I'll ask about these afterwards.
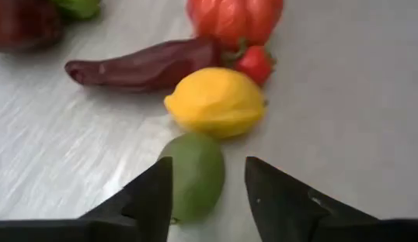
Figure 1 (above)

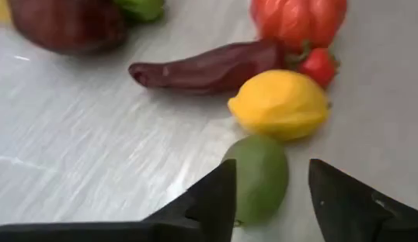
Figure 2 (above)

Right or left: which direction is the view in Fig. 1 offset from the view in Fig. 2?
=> right
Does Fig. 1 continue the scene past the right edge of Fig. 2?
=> yes
